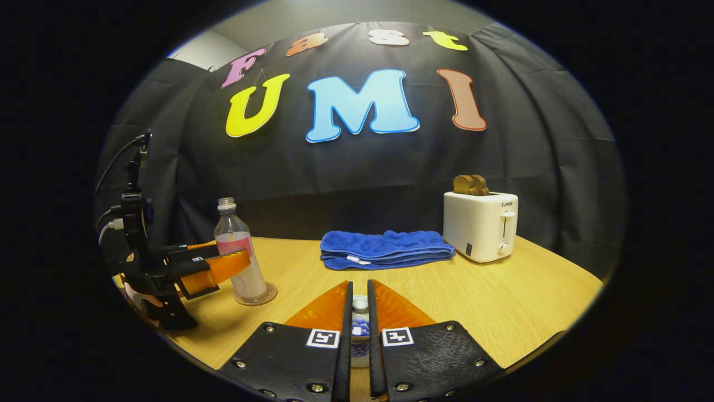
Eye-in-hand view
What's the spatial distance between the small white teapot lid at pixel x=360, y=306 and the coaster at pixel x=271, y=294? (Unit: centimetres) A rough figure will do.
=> 24 cm.
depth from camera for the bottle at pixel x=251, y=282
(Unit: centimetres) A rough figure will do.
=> 22 cm.
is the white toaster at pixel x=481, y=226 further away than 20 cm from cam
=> Yes.
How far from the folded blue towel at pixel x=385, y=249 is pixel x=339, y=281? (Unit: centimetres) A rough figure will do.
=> 14 cm.
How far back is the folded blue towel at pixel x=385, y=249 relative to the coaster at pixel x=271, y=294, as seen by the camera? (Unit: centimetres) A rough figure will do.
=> 16 cm.
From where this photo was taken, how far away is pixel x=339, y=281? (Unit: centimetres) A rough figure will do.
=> 33 cm.
